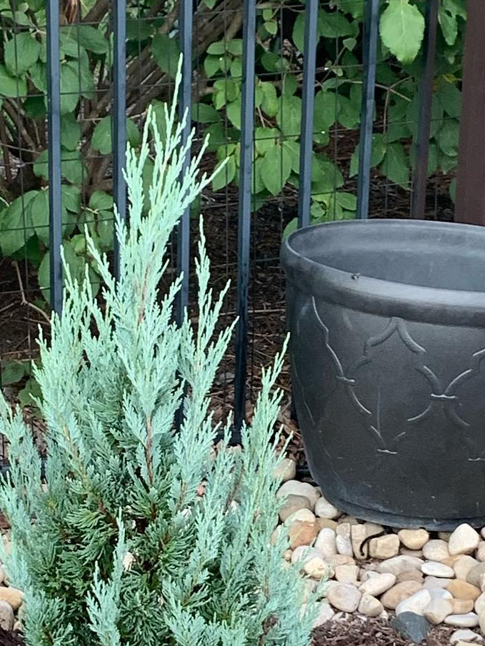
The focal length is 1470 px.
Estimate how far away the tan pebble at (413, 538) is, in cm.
407.2
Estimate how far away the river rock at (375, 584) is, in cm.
382.0
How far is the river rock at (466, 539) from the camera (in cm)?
402.3
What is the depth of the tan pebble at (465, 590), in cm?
382.8
